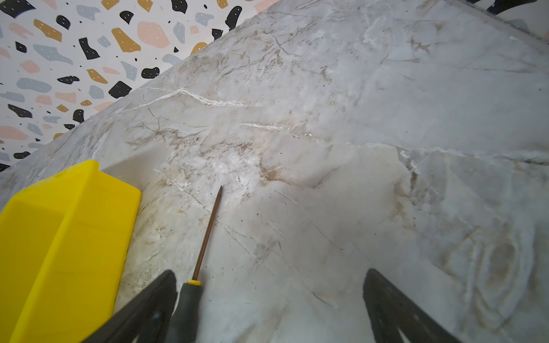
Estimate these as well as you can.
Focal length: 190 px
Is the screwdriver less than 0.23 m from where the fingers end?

yes

